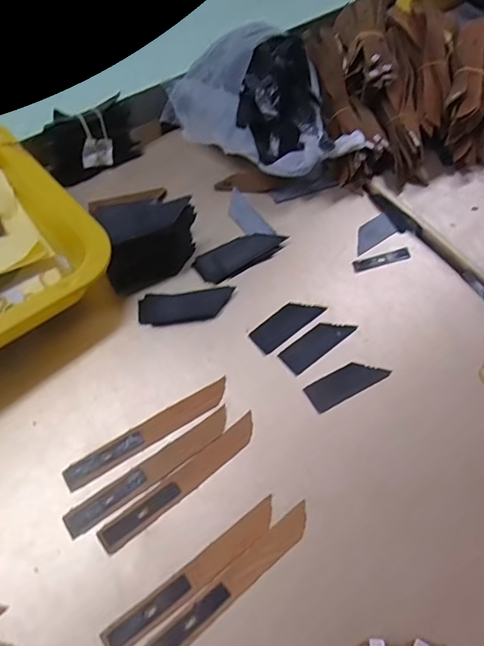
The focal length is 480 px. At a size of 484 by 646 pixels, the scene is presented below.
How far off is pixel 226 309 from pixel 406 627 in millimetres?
245

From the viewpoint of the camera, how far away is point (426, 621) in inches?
11.36

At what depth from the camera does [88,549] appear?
11.72 inches

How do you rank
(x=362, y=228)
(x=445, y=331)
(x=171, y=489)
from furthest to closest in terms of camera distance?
(x=362, y=228) > (x=445, y=331) > (x=171, y=489)

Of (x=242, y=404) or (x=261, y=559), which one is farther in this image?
(x=242, y=404)

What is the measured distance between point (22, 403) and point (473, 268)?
38.3 cm

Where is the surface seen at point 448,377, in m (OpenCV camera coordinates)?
(0.161, 0.042, 0.370)

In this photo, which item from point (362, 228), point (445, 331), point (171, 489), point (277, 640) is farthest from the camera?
point (362, 228)

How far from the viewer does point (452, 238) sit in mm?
429

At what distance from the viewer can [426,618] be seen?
0.950ft

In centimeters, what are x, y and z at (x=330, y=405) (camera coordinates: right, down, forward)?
(6.5, 6.1, 35.1)

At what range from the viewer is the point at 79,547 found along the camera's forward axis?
0.298m

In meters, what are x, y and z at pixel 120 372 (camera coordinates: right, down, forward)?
(-0.090, 0.037, 0.354)

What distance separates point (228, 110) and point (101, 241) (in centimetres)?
18.5

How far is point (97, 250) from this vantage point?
0.338 metres

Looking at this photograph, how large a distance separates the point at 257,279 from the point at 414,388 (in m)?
0.151

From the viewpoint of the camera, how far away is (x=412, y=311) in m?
0.394

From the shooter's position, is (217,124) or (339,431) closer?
(339,431)

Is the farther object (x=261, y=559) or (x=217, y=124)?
(x=217, y=124)

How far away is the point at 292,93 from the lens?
413 millimetres

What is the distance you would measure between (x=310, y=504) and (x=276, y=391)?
8.1cm

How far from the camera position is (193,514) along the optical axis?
0.311m

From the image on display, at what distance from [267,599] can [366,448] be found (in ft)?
0.390
